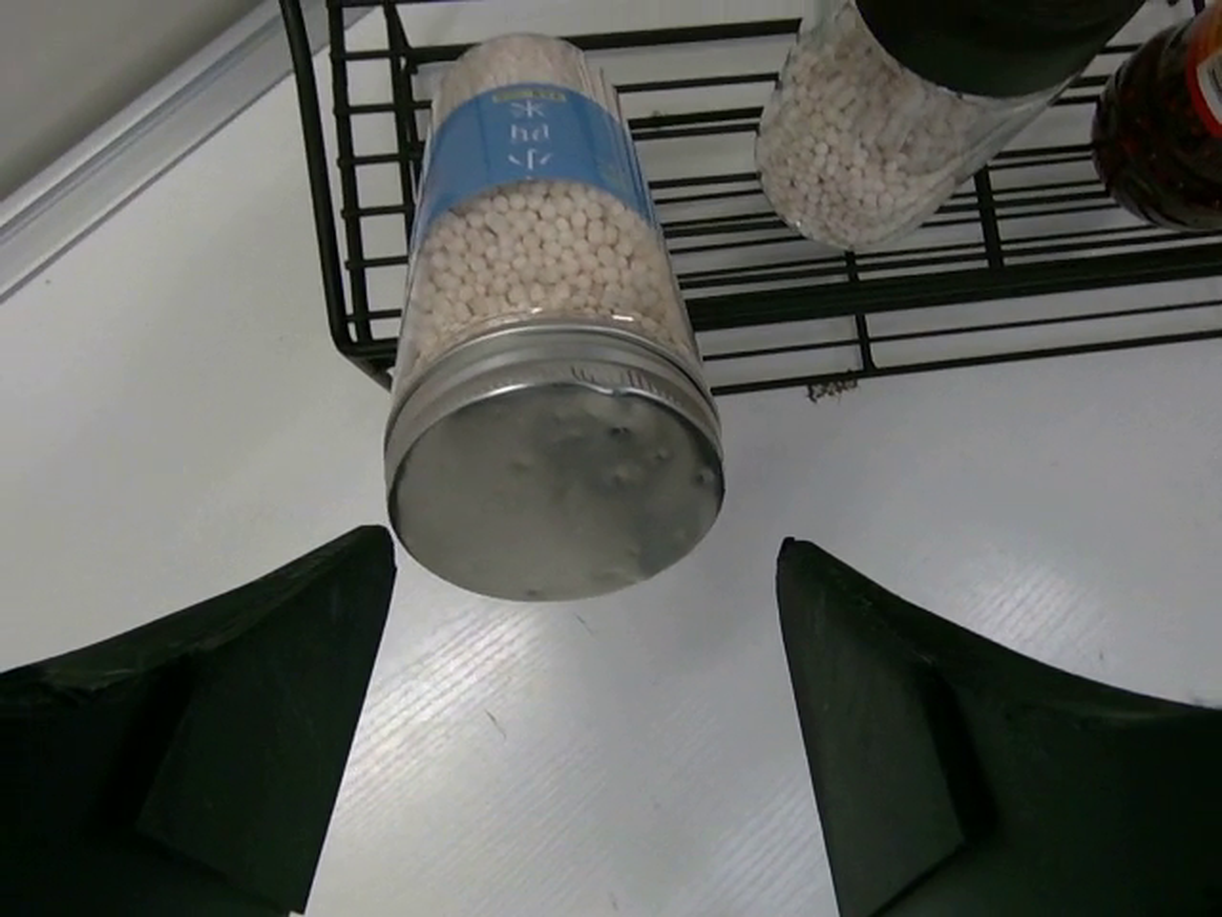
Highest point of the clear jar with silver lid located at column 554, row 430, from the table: 26.9 centimetres
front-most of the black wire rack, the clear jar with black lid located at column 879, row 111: the clear jar with black lid
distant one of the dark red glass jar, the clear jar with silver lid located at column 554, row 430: the dark red glass jar
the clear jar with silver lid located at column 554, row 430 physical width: 5.0 centimetres
